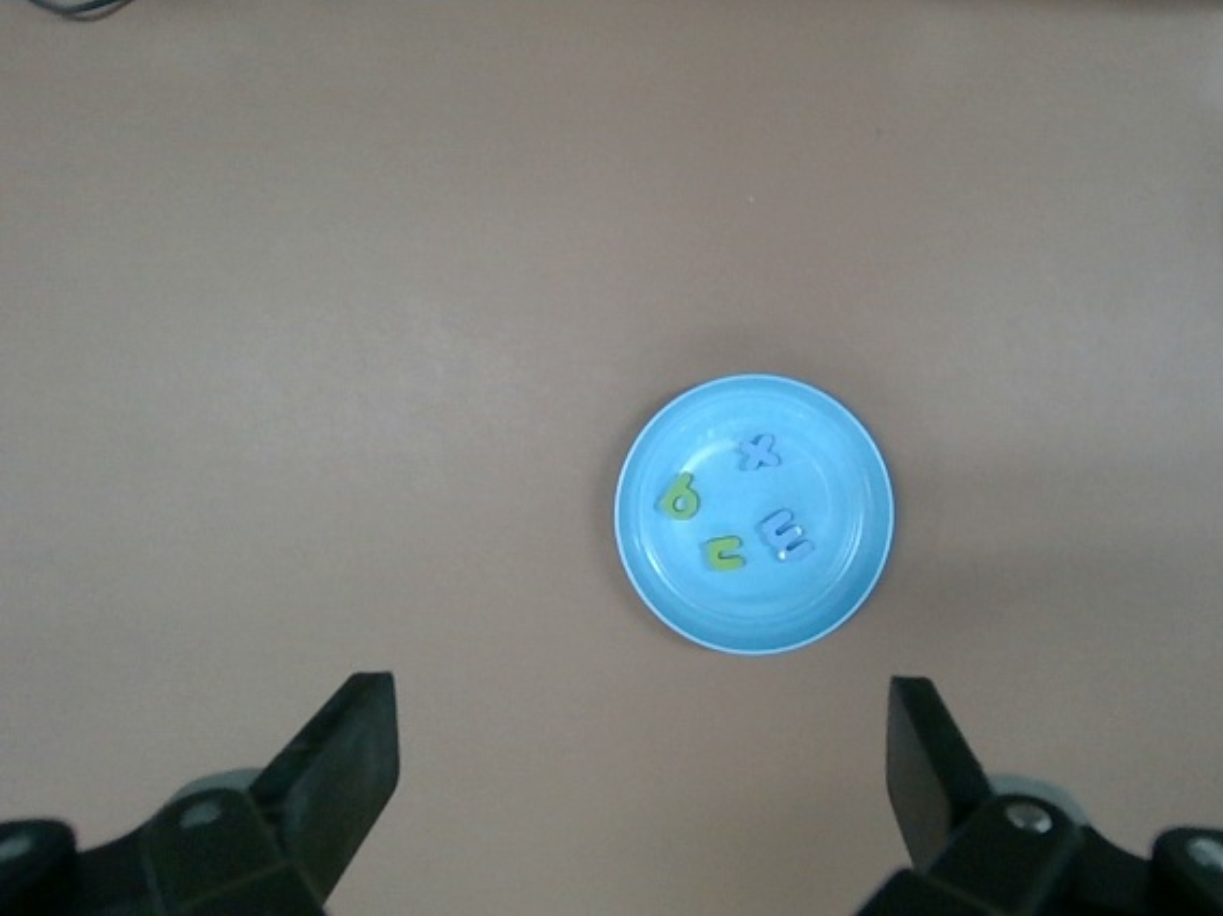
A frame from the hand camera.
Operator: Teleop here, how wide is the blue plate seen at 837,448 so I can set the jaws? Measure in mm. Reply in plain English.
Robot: The breadth of the blue plate seen at 837,448 is about 199 mm.
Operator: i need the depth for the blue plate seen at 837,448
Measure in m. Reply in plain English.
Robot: The depth of the blue plate seen at 837,448 is 0.615 m.
